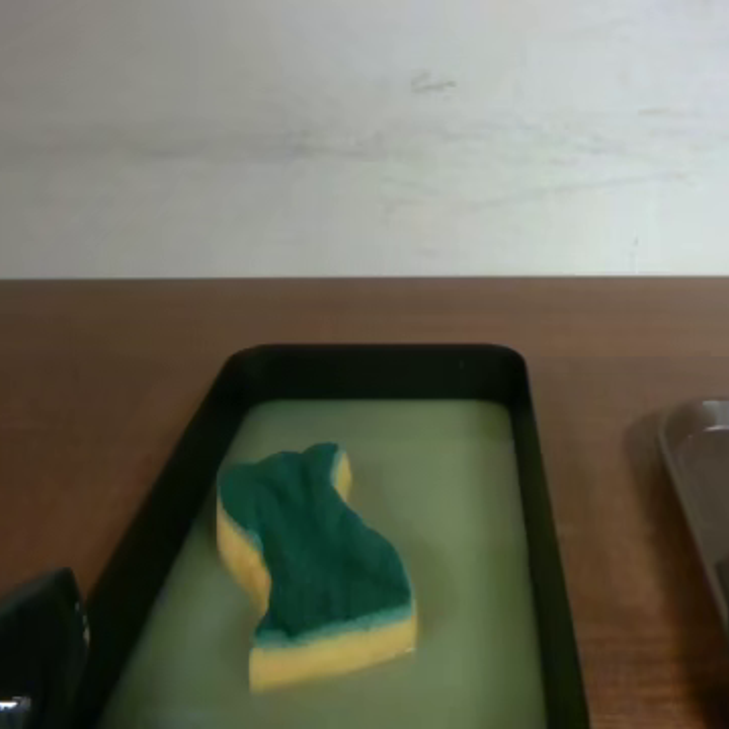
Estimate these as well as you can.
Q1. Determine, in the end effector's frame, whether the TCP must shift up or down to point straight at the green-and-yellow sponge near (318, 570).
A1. Down

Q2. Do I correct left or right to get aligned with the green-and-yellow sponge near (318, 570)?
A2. Left

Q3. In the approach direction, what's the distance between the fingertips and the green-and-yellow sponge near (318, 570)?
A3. 0.137 m

